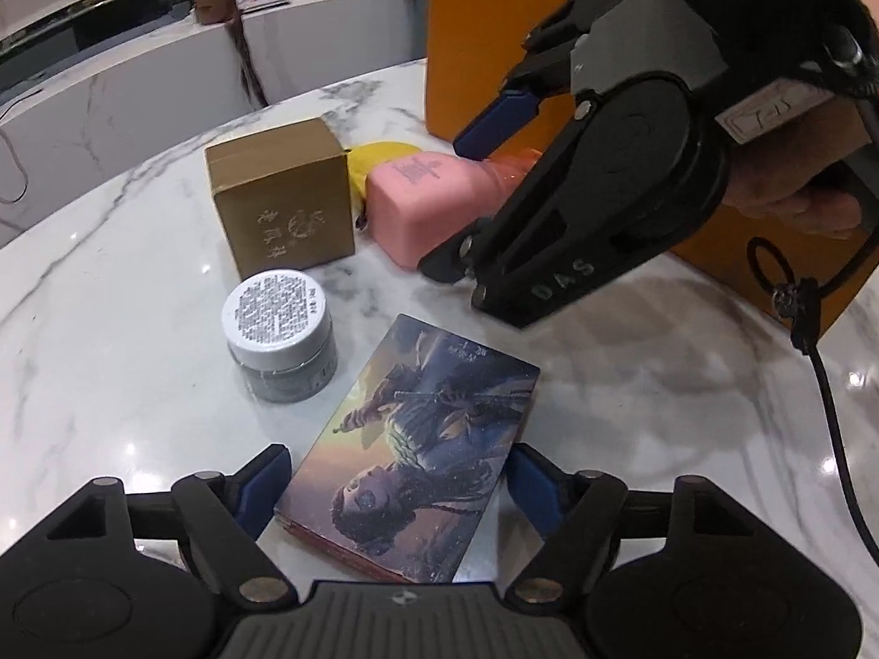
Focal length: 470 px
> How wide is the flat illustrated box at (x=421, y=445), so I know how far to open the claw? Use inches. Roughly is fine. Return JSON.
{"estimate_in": 2}
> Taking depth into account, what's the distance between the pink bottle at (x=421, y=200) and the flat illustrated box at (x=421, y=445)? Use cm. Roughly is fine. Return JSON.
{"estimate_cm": 11}
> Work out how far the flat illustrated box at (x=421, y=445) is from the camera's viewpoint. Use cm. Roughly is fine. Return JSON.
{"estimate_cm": 14}
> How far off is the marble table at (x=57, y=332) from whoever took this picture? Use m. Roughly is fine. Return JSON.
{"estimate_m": 0.20}
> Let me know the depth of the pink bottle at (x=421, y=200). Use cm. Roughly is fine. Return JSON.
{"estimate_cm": 19}
